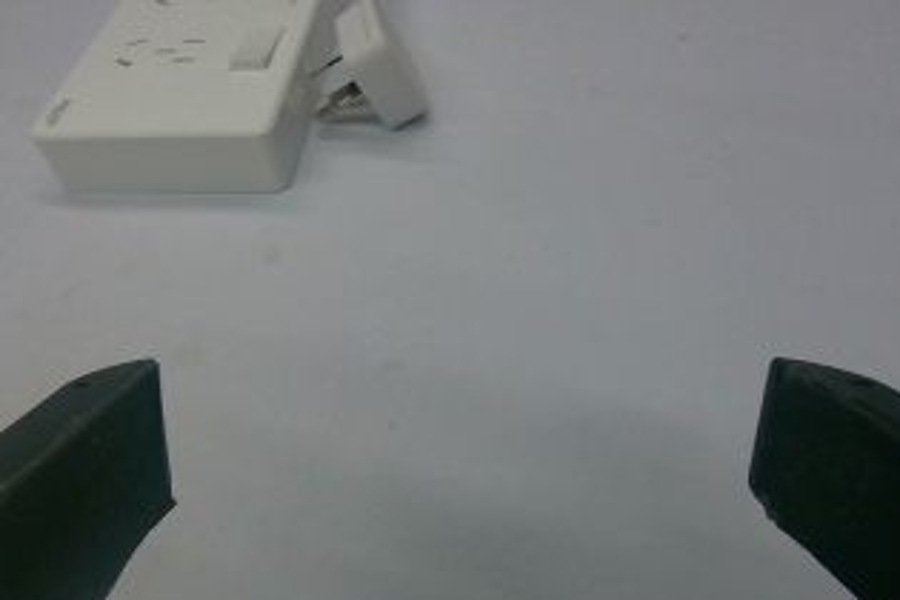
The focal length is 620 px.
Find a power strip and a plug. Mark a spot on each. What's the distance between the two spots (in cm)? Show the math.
Power strip: at (184, 107), depth ≈ 20.9 cm
Plug: at (384, 90), depth ≈ 21.0 cm
Difference in the image plane ≈ 6.8 cm
Depth difference = 21.0 - 20.9 = 0.1 cm
Distance = √(difference in the image plane² + depth difference²) = √(6.8² + 0.1²) = 6.8 cm
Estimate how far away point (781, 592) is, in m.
0.12
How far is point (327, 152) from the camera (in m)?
0.23
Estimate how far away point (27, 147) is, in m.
0.25
